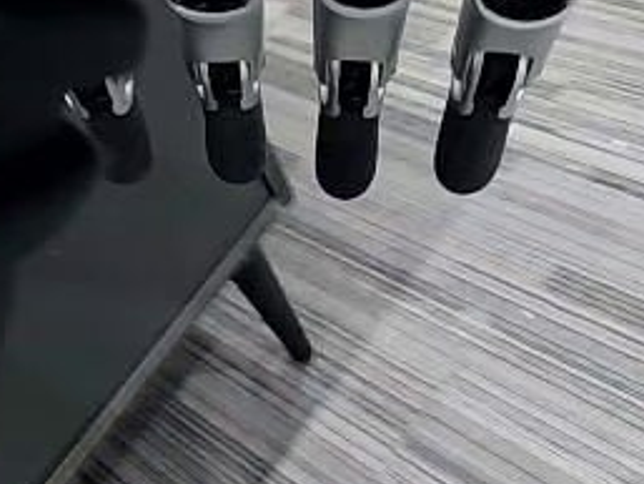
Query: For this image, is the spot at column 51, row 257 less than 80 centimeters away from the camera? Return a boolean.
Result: True
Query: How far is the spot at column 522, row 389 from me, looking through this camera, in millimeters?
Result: Roughly 677 millimeters.
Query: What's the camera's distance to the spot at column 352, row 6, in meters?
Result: It's 0.128 meters away.
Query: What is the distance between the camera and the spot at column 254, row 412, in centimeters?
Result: Estimated at 72.9 centimeters.
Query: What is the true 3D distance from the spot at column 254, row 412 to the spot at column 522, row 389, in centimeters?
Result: Somewhere around 24.4 centimeters.
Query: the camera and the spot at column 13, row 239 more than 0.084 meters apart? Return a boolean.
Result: False
